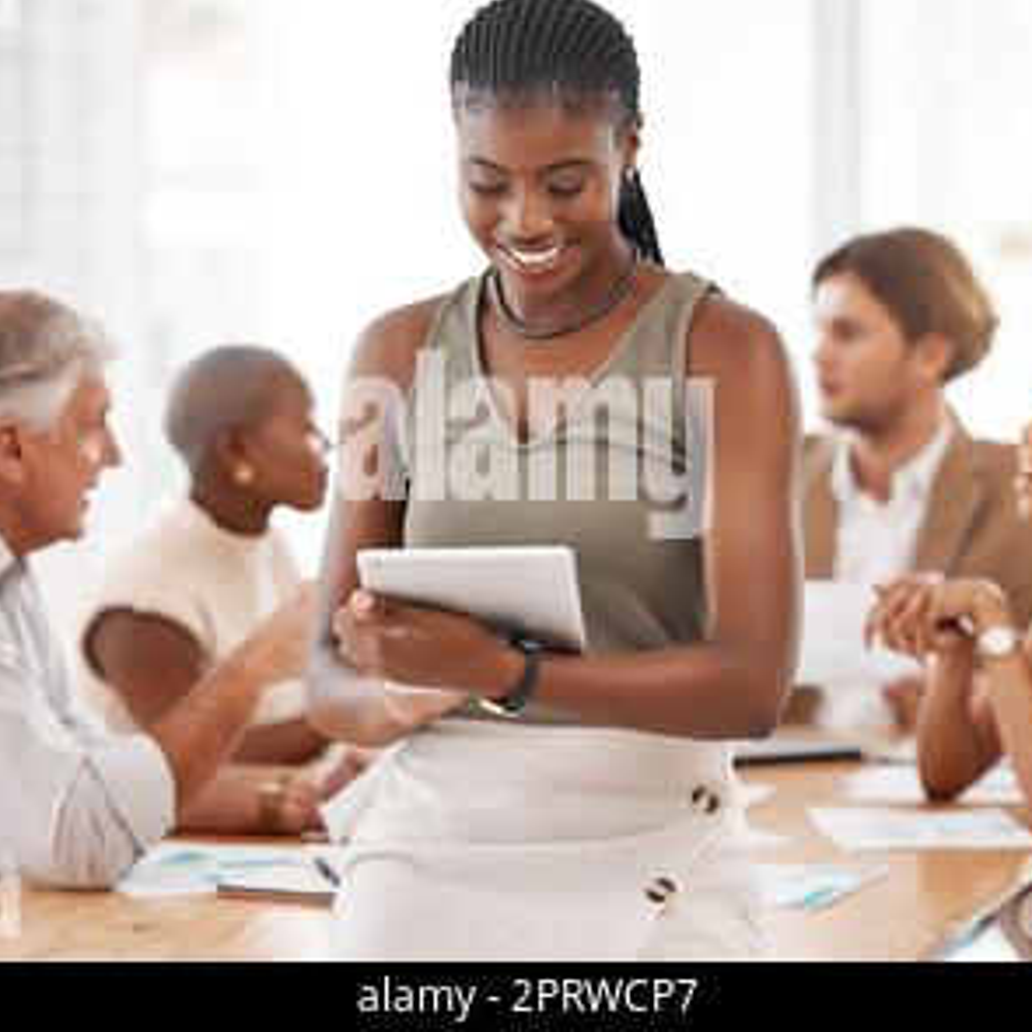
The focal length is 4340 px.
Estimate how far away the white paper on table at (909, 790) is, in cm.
547.5
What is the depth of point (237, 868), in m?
4.45
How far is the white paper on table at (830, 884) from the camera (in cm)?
440.3
